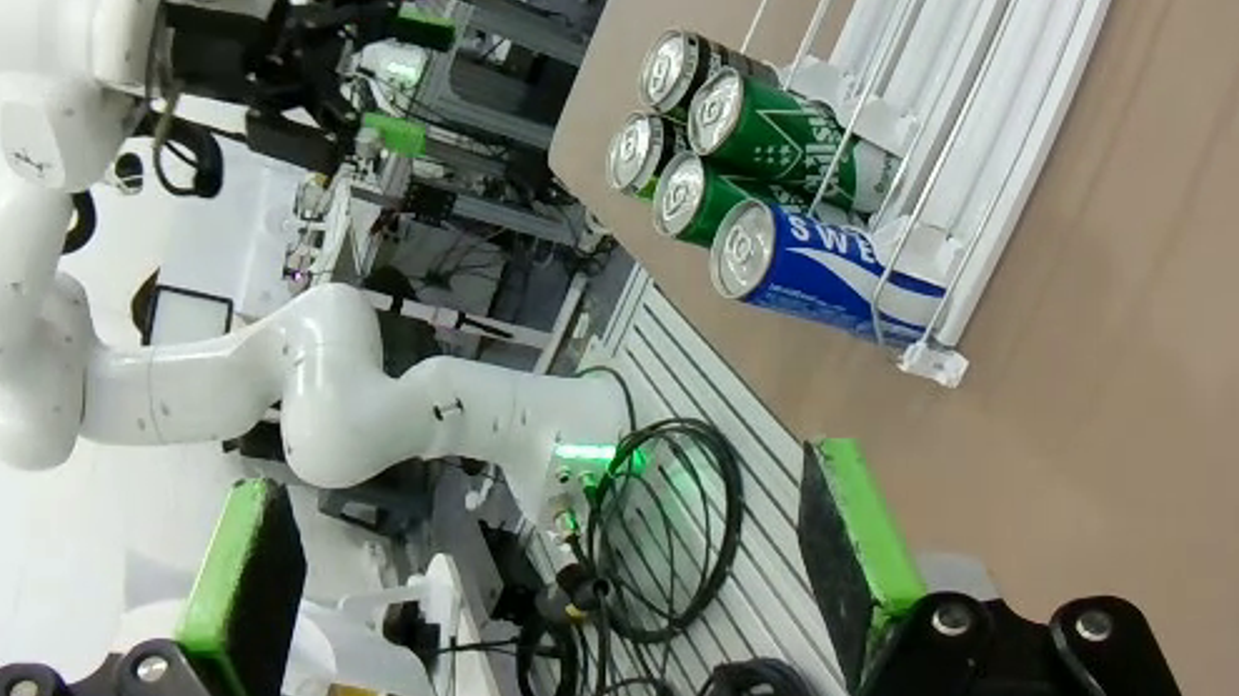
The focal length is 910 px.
Determine whether the blue can located at 782,261 or the can rack is closer to the camera.
Answer: blue can
How wide is the blue can located at 782,261, for grasping purposes? In metres, please. Leave out the unit.
Answer: 0.050
